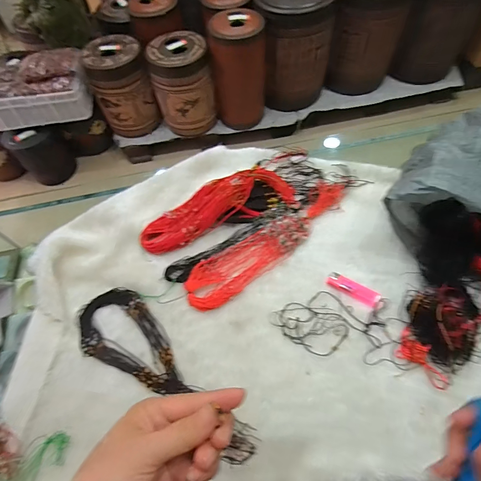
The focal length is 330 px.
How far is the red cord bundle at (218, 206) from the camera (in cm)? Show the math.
Endpoints: (139, 238), (286, 181)
Physical span: about 27.7 cm
Span in pixels = sqrt((286 - 139)^2 + (238 - 181)^2) = 158 px
Depth = focal length * physical span / span in pixels = 330 * 27.7 / 158 = 57.9 cm
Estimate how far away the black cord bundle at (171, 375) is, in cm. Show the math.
Endpoints: (95, 297), (238, 464)
Physical span: about 31.6 cm
Span in pixels = sqrt((238 - 95)^2 + (464 - 297)^2) = 220 px
Depth = focal length * physical span / span in pixels = 330 * 31.6 / 220 = 47.4 cm
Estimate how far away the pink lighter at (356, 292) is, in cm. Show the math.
Endpoints: (327, 277), (378, 302)
Physical span: about 8.9 cm
Span in pixels = sqrt((378 - 327)^2 + (302 - 277)^2) = 57 px
Depth = focal length * physical span / span in pixels = 330 * 8.9 / 57 = 51.5 cm
